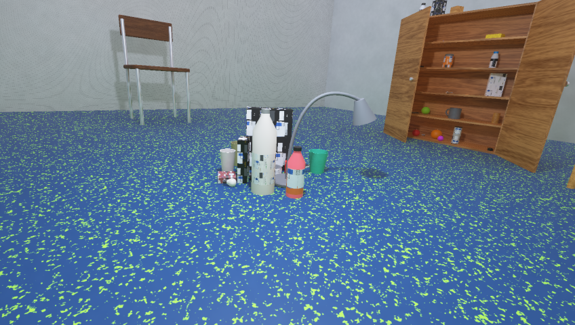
Is the distance from the camera to the bottle @ <264, 155> smaller than the distance from the camera to the cup @ <317, 160>? True or false?
true
Is the spot at pixel <251, 133> more in the foreground than the spot at pixel <23, 317>? True or false?
false
With the box @ <226, 175> as zero, what's the depth of the spot at pixel <317, 149>?
Taking the box @ <226, 175> as the reference, the spot at pixel <317, 149> is farther away by 0.22m.
Can you estimate how far the bottle @ <264, 155> is from the box @ <226, 175>?
The bottle @ <264, 155> lies at a distance from the box @ <226, 175> of about 0.23m.
Which is further off, the spot at pixel <289, 137> or the spot at pixel <429, 141>?
Between the spot at pixel <289, 137> and the spot at pixel <429, 141>, the more distant from the lens is the spot at pixel <429, 141>.
How far does the camera sit from the spot at pixel <288, 252>?
Looking through the camera, the spot at pixel <288, 252> is about 0.68m away.
